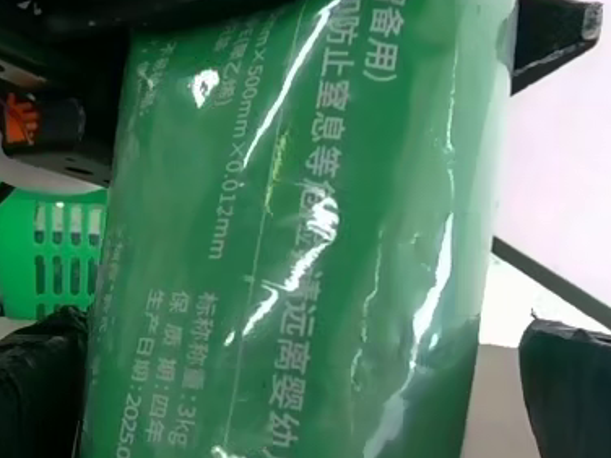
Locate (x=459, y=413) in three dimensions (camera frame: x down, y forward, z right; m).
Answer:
(0.022, 0.075, 0.018)

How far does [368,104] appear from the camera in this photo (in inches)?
2.85

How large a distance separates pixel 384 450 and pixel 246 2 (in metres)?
0.053

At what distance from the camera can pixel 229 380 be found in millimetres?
67

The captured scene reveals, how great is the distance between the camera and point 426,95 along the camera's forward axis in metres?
0.074

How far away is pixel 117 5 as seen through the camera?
85 millimetres

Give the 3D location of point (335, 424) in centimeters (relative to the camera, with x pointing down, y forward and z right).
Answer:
(2.1, 6.7, 0.3)

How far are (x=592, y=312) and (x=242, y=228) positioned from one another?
0.962 metres

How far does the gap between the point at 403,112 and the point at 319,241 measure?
0.017 meters

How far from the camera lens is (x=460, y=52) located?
0.245ft

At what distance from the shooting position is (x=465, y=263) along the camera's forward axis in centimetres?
7.5

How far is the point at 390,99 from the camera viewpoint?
0.238 ft

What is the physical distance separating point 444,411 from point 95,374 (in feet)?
0.135

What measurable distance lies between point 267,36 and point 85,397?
1.90 inches

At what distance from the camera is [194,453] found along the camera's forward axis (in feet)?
0.219

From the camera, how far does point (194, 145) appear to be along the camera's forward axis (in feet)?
0.249

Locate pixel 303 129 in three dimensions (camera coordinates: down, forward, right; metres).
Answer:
(-0.011, 0.073, 0.000)
